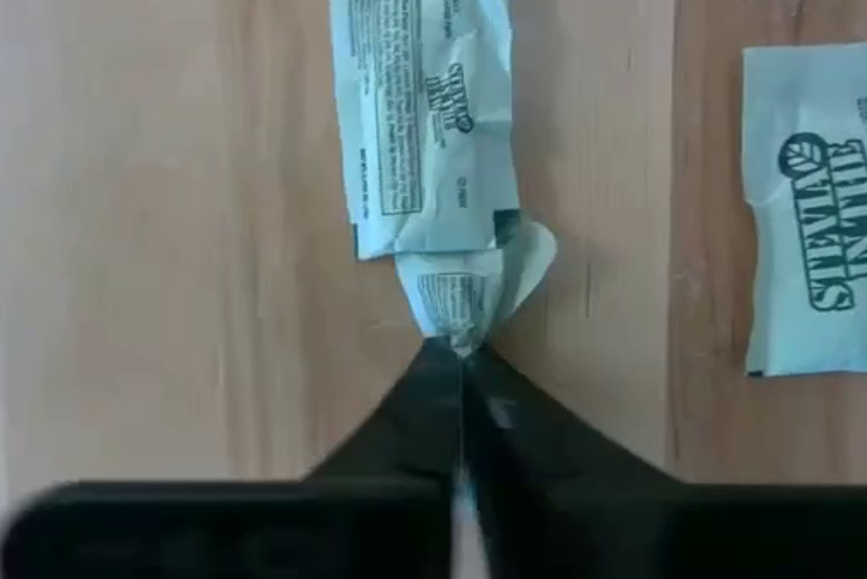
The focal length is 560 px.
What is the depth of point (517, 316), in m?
0.10
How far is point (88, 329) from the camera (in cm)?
9.8
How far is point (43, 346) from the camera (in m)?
0.10
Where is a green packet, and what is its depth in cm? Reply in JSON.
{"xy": [848, 103], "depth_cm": 9.2}
